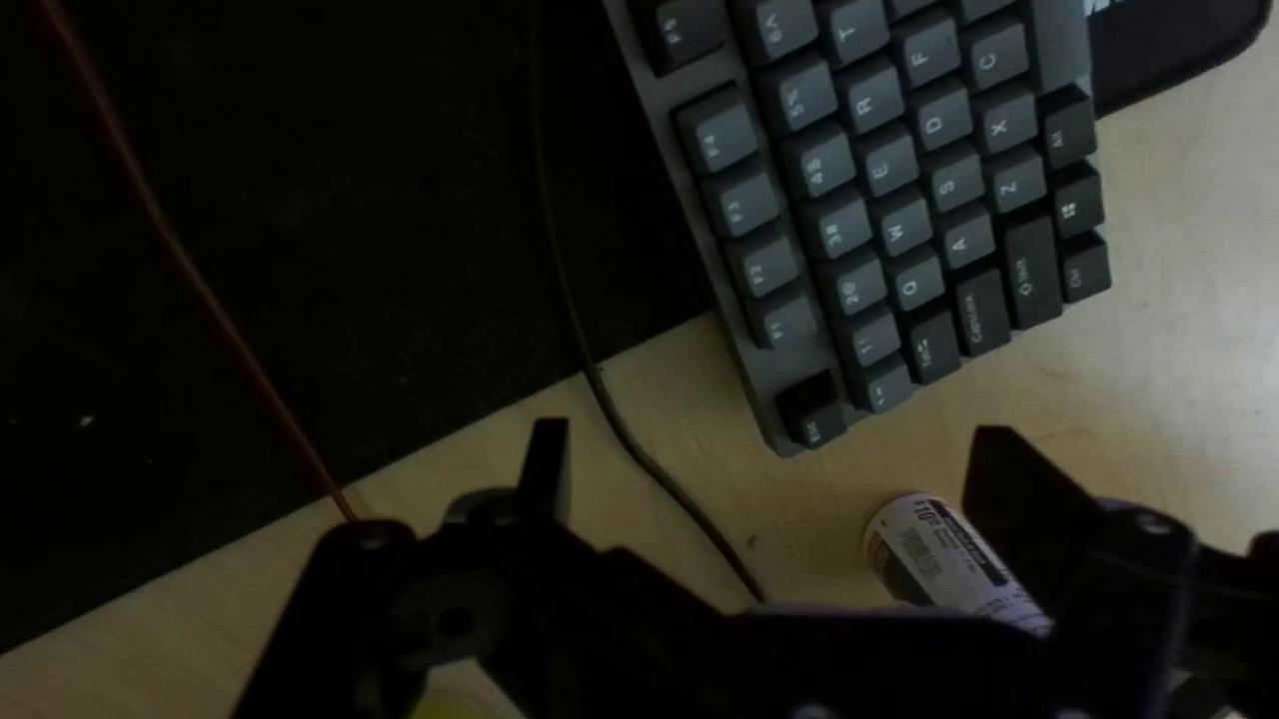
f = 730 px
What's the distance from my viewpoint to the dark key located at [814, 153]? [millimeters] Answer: around 191 mm
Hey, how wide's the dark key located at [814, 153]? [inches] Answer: around 0.7 in
